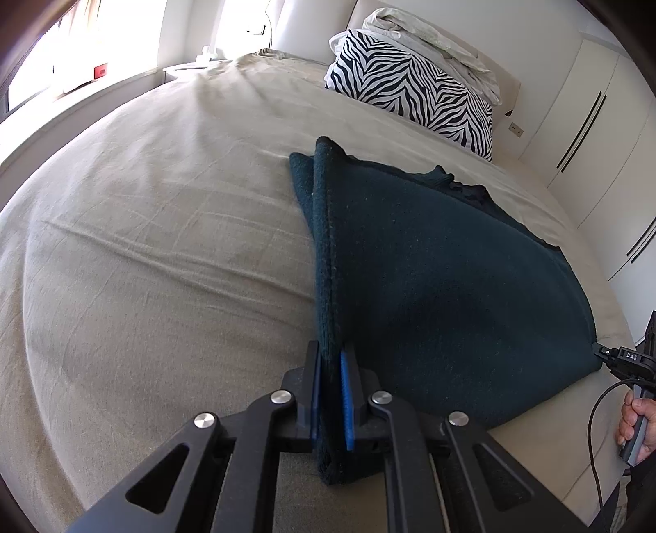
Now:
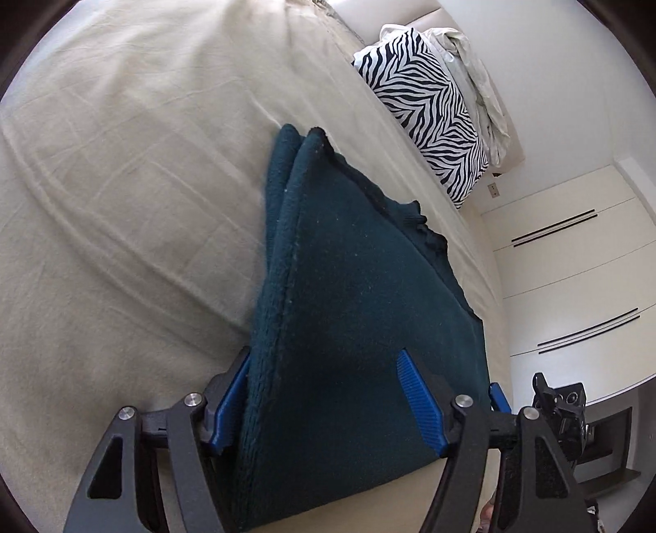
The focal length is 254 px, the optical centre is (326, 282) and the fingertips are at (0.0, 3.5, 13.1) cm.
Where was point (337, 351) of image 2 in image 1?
[404, 297]
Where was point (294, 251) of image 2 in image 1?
[330, 232]
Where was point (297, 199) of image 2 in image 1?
[322, 195]
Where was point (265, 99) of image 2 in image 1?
[269, 146]
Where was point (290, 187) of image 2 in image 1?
[315, 190]
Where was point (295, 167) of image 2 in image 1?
[315, 174]
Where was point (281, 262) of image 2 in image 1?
[321, 243]
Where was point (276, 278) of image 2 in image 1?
[320, 254]
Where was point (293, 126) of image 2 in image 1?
[299, 153]
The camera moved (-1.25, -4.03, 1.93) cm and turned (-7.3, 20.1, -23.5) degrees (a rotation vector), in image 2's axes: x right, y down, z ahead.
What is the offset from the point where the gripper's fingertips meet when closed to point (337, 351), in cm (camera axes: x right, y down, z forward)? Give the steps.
Same point in image 1: (404, 297)
Lens distortion: small
With the camera's turn undone = (404, 297) rotated by (7.3, -20.1, 23.5) degrees = (309, 276)
Shift in y = 276 - 351 = -75 px
Pixels from centre = 276 - 282 = -6 px
Depth = (focal length · move down - pixels from centre · move ahead) / shift = (254 · (-4.03) - (-6) · 1.93) / (-75) = (-1023.62 - (-11.58)) / (-75) = -1012.04 / (-75) = 13.5 cm
Right of the camera = (x - centre x) · depth / focal length = (337 - 326) · 13.5 / 254 = 0.6 cm
Down from the camera = (y - centre y) · depth / focal length = (351 - 282) · 13.5 / 254 = 3.7 cm
From the fingertips = (right, down, depth) - fingertips = (0.6, 3.7, 13.5) - (0.0, 3.5, 13.1) = (0.6, 0.2, 0.4) cm
If I closed now, would that point be between the fingertips? yes
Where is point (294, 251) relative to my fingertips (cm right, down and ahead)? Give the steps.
Same point in image 1: (330, 232)
Lens distortion: small
With the camera's turn undone = (330, 232) rotated by (7.3, -20.1, 23.5) degrees = (268, 182)
Shift in y = 182 - 251 = -69 px
Pixels from centre = 182 - 282 = -100 px
Depth = (focal length · move down - pixels from centre · move ahead) / shift = (254 · (-4.03) - (-100) · 1.93) / (-69) = (-1023.62 - (-193)) / (-69) = -830.62 / (-69) = 12.0 cm
Right of the camera = (x - centre x) · depth / focal length = (294 - 326) · 12.0 / 254 = -1.5 cm
Down from the camera = (y - centre y) · depth / focal length = (251 - 282) · 12.0 / 254 = -1.5 cm
From the fingertips = (right, down, depth) - fingertips = (-1.5, -1.5, 12.0) - (0.0, 3.5, 13.1) = (-1.5, -5.0, -1.1) cm
If I closed now, would that point be between the fingertips? no
